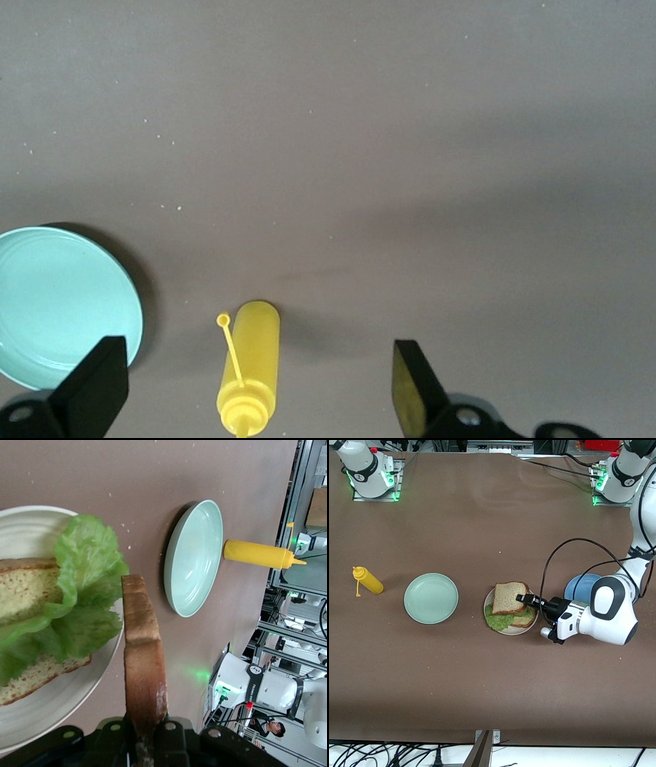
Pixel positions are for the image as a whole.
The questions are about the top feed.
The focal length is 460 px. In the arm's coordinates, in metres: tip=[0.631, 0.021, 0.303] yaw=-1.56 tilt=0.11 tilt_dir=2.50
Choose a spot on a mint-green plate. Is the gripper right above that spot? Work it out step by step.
Mint-green plate: pixel (50, 304)
Where the gripper would land: (300, 181)
Gap right in the picture ≈ -0.281 m
Gap up in the picture ≈ -0.140 m
Picture right, in the arm's axes = (cos(yaw), sin(yaw)) = (cos(-1.56), sin(-1.56)) = (0.011, -1.000)
Picture up, in the arm's axes = (-sin(yaw), cos(yaw)) = (1.000, 0.011)
Move = gap right × picture right + gap up × picture up = -0.281 × (0.011, -1.000) + (-0.140) × (1.000, 0.011) = (-0.143, 0.279) m
Goal = tip + move = (0.631, 0.021) + (-0.143, 0.279) = (0.488, 0.300) m
Length of the move = √((-0.143)² + 0.279²) = 0.314 m
Lined up (within 0.02 m)? 0.314 ≥ 0.02, so no
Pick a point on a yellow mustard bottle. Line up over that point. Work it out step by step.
Yellow mustard bottle: pixel (247, 368)
Where the gripper would land: (300, 181)
Gap right in the picture ≈ -0.040 m
Gap up in the picture ≈ -0.136 m
Picture right, in the arm's axes = (cos(yaw), sin(yaw)) = (cos(-1.56), sin(-1.56)) = (0.011, -1.000)
Picture up, in the arm's axes = (-sin(yaw), cos(yaw)) = (1.000, 0.011)
Move = gap right × picture right + gap up × picture up = -0.040 × (0.011, -1.000) + (-0.136) × (1.000, 0.011) = (-0.136, 0.039) m
Goal = tip + move = (0.631, 0.021) + (-0.136, 0.039) = (0.495, 0.060) m
Length of the move = √((-0.136)² + 0.039²) = 0.141 m
Lined up already (within 0.02 m)? 0.141 ≥ 0.02, so no
